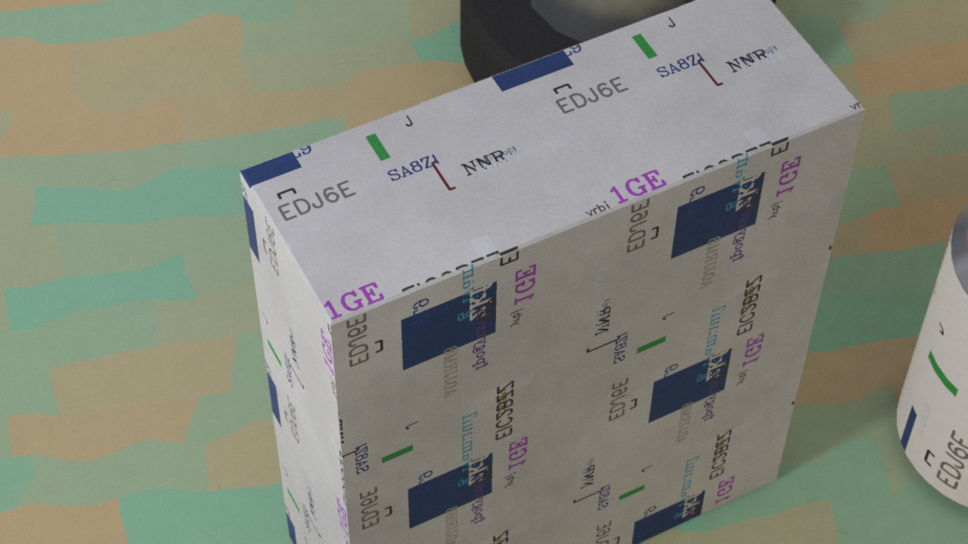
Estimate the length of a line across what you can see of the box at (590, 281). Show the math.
Physical size ≈ 17.5 cm
Edges: (260, 327), (831, 249)
Size in pixels = sqrt((831 - 260)^2 + (327 - 249)^2) = 576 px
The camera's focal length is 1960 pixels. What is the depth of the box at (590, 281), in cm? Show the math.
Depth = focal length * physical size / size in pixels = 1960 * 17.5 / 576 = 59.5 cm
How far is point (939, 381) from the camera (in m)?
0.668
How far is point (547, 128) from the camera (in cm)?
54.6
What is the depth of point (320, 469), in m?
0.592
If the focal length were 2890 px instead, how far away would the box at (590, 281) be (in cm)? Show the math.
Depth = focal length * physical size / size in pixels = 2890 * 17.5 / 576 = 87.8 cm
